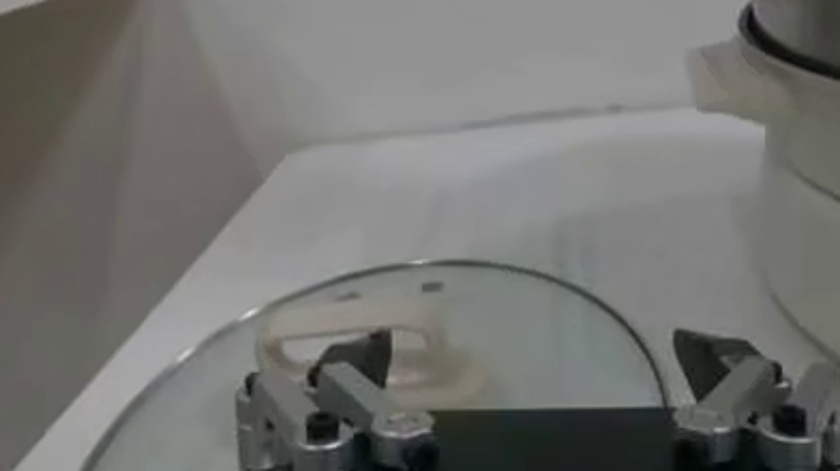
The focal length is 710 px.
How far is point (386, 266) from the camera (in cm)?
47.0
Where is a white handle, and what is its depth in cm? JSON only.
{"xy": [736, 90], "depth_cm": 32.6}
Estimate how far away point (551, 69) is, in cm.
67.2
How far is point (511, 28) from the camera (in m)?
0.660
